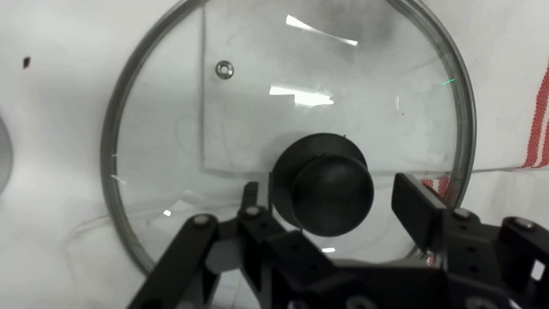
Tell me the width of the black knob at 332,190 in the real world.
A) 4 centimeters
B) 3 centimeters
A)
